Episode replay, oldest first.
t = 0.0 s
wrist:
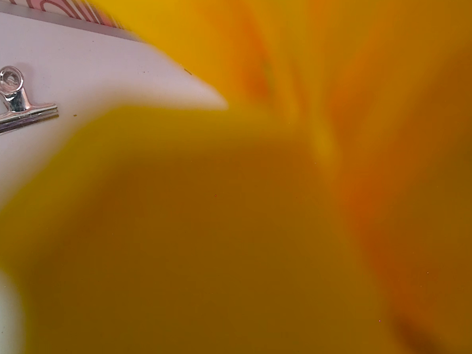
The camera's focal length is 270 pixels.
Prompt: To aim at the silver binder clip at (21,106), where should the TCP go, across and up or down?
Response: Left: 19.0 centimeters; up: 3.2 centimeters

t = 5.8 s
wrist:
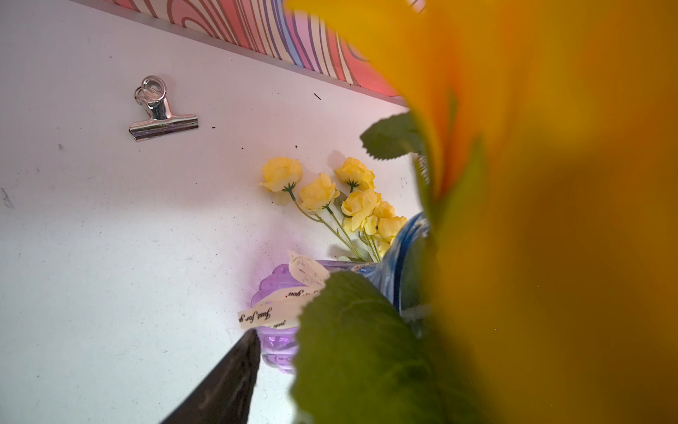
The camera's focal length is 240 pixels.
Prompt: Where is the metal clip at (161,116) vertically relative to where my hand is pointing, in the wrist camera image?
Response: Up: 5.5 centimeters

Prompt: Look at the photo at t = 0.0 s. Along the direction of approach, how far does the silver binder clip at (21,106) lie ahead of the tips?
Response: ~22.0 centimeters

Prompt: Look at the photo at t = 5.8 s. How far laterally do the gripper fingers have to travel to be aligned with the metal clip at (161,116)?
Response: Left: 19.7 centimeters

